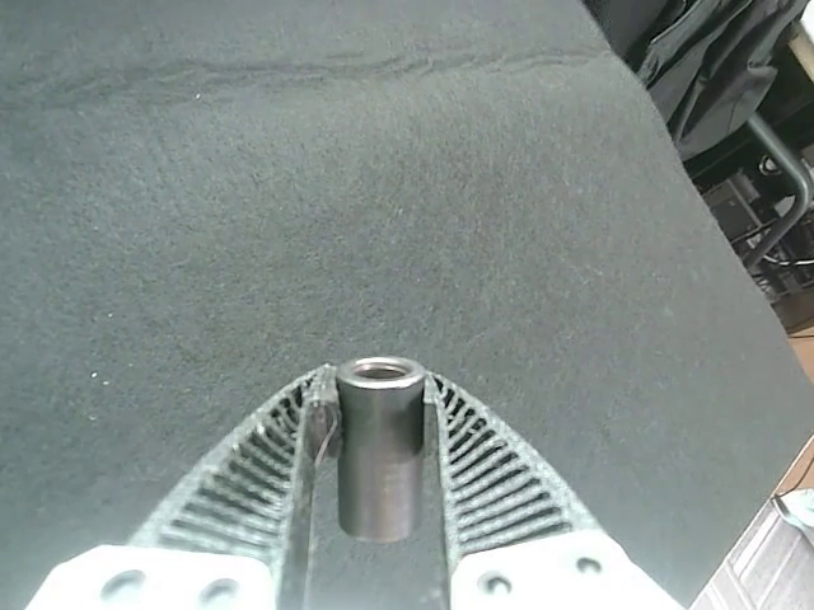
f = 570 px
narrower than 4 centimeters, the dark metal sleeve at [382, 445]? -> yes
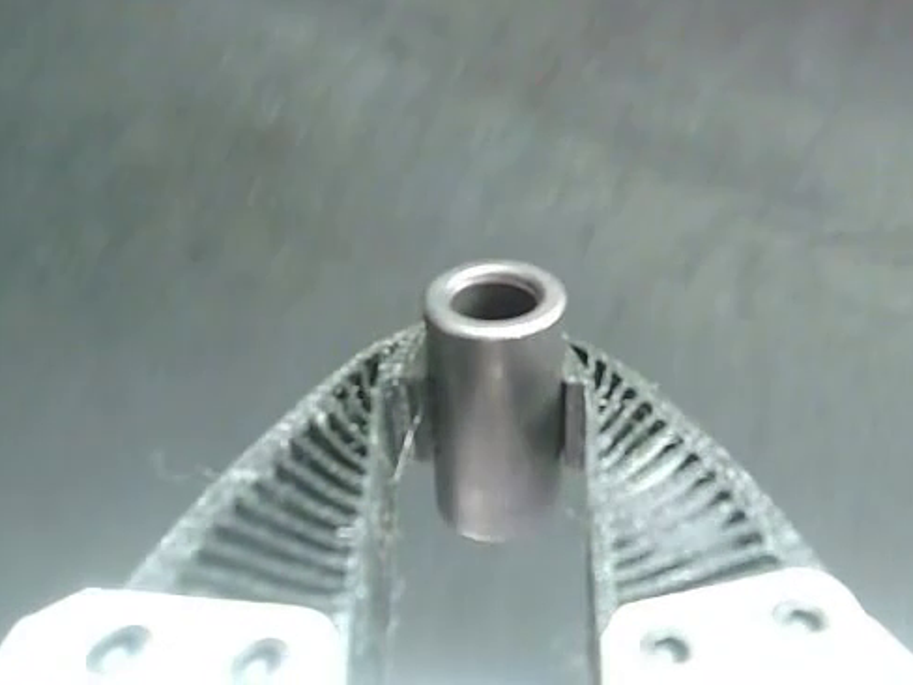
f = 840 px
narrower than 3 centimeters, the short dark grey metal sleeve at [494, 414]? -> yes
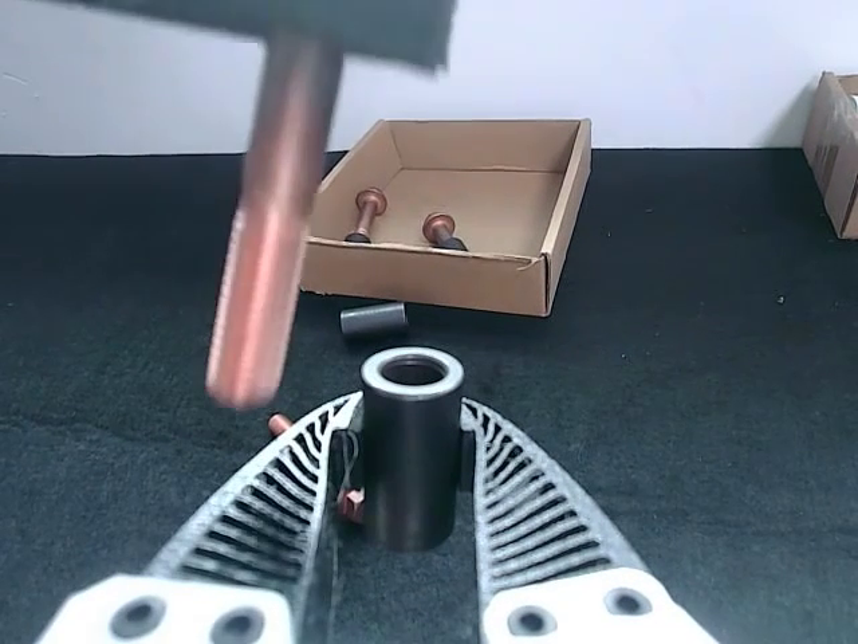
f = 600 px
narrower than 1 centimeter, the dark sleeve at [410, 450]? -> no
